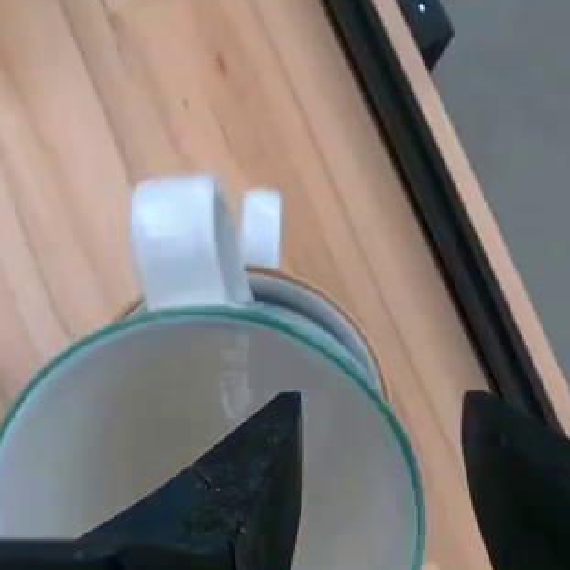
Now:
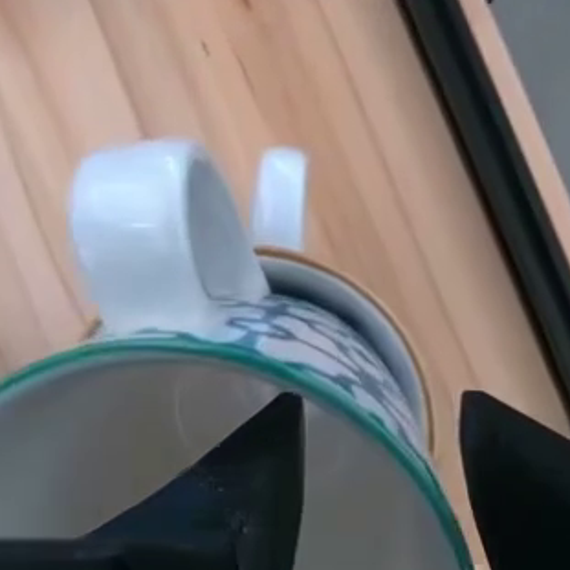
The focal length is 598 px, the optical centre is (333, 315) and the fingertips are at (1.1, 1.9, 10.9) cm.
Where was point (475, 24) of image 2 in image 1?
[417, 91]
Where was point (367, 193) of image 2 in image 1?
[329, 230]
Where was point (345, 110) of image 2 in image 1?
[310, 161]
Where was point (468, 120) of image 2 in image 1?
[414, 171]
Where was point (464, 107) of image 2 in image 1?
[411, 160]
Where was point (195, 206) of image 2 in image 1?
[217, 227]
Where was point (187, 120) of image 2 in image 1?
[172, 167]
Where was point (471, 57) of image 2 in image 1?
[416, 117]
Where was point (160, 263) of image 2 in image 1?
[192, 268]
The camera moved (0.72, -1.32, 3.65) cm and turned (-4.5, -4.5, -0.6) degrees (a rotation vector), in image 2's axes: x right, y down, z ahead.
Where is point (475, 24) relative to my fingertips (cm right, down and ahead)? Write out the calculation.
Same point in image 1: (417, 91)
Lens distortion: small
With the camera's turn undone = (417, 91) rotated by (4.5, 4.5, 0.6) degrees = (472, 33)
Disparity in y = 33 - 24 = 9 px, too small to triangulate
Estimated depth ≈ 27.5 cm
Right of the camera = (x - centre x) · depth / focal length = (475 - 333) · 27.5 / 598 = 6.5 cm
Down from the camera = (y - centre y) · depth / focal length = (24 - 315) · 27.5 / 598 = -13.4 cm
Offset = (right, down, depth) - fingertips = (6.5, -13.4, 27.5) - (1.1, 1.9, 10.9) = (5.4, -15.3, 16.6) cm
Is that point where the fingertips would close? no
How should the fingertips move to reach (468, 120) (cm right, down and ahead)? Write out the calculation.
Same point in image 1: (414, 171)
Lens distortion: small
With the camera's turn undone = (414, 171) rotated by (4.5, 4.5, 0.6) degrees = (467, 119)
Disparity in x = 467 - 468 = -1 px, too small to triangulate
Estimated depth ≈ 26.8 cm
Right of the camera = (x - centre x) · depth / focal length = (468 - 333) · 26.8 / 598 = 6.1 cm
Down from the camera = (y - centre y) · depth / focal length = (120 - 315) · 26.8 / 598 = -8.7 cm
Offset = (right, down, depth) - fingertips = (6.1, -8.7, 26.8) - (1.1, 1.9, 10.9) = (5.0, -10.6, 15.9) cm
Is that point where the fingertips would close? no
